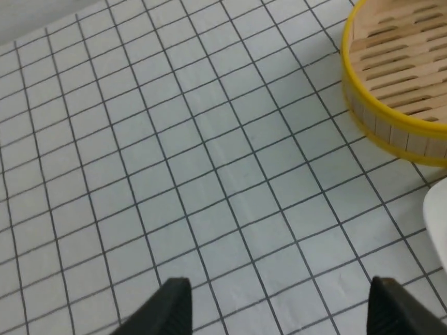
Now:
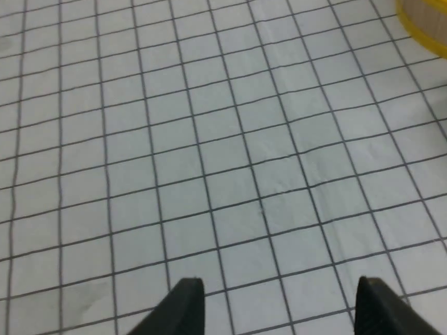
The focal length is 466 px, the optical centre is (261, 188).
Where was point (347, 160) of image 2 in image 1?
[319, 298]
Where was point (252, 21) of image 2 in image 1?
[201, 139]
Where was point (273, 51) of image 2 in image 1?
[228, 175]
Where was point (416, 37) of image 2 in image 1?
[371, 138]
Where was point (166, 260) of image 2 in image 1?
out of view
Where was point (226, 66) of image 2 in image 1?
[183, 199]
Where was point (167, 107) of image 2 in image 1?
[130, 258]
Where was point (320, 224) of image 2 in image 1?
out of view
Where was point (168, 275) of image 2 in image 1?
out of view
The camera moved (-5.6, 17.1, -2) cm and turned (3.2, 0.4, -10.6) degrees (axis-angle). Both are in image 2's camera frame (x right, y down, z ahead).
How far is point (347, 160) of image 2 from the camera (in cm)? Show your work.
Same point in image 1: (319, 298)
Lens distortion: small
Without the rotation = (319, 298) rotated by (-3.2, -0.4, 10.6) degrees = (293, 334)
Disparity in y = 334 - 160 = 174 px
Pixels from centre = 334 - 188 = 146 px
Depth = (focal length × move down - pixels from centre × move ahead) / disparity = (466 × 17.1 - 146 × (-2)) / 174 = (7968.6 - (-292)) / 174 = 8260.6 / 174 = 47.5 cm
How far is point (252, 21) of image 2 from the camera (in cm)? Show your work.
Same point in image 1: (201, 139)
Lens distortion: small
Without the rotation = (201, 139) rotated by (-3.2, -0.4, 10.6) degrees = (206, 155)
Disparity in y = 155 - 21 = 134 px
Pixels from centre = 155 - 188 = -33 px
Depth = (focal length × move down - pixels from centre × move ahead) / disparity = (466 × 17.1 - (-33) × (-2)) / 134 = (7968.6 - 66) / 134 = 7902.6 / 134 = 59.0 cm
